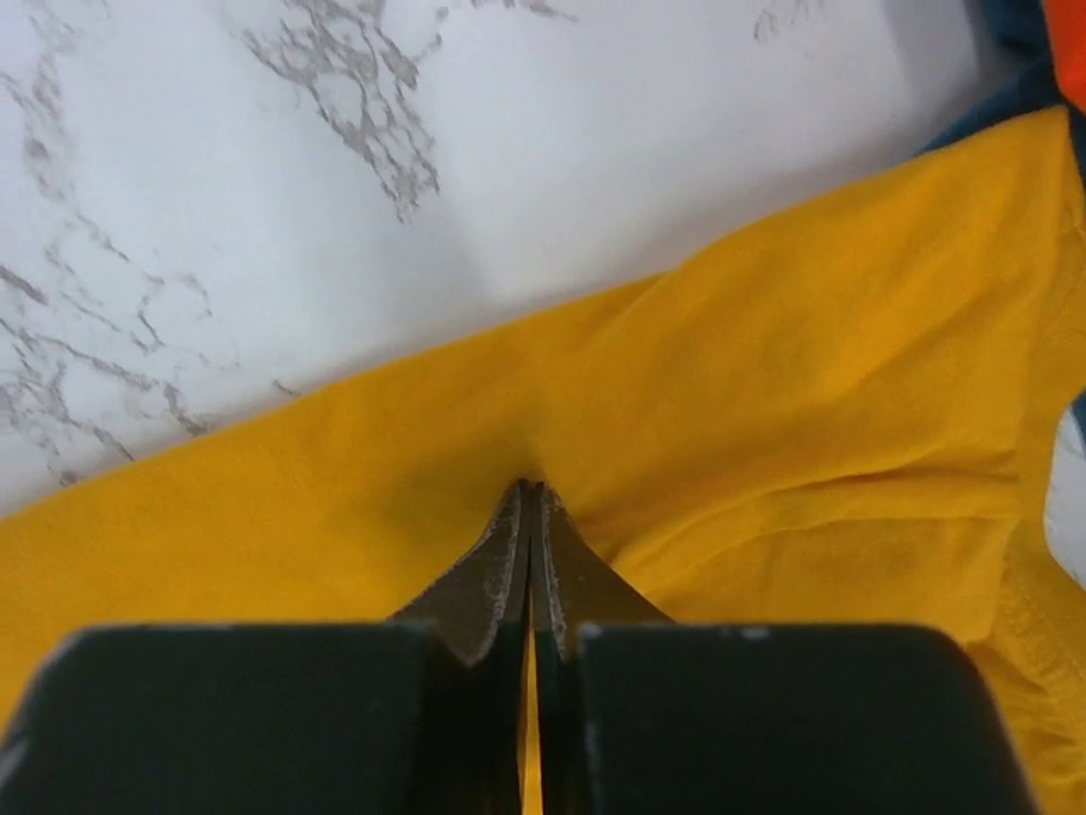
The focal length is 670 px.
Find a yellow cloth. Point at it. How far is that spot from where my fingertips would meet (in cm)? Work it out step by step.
Where the fingertips would meet: at (531, 501), depth ≈ 14.9 cm
Yellow cloth: at (798, 425), depth ≈ 15.1 cm
Forward = object depth - fingertip depth = 15.1 - 14.9 = 0.2 cm
Right of the fingertips ≈ 6.1 cm
Down from the fingertips ≈ -1.7 cm
Total distance = sqrt(forward^2 + right^2 + down^2) = sqrt(0.2^2 + 6.1^2 + (-1.7)^2) = 6.3 cm
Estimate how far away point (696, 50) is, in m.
0.146
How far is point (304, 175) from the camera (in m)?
0.140
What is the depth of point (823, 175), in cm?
15.3
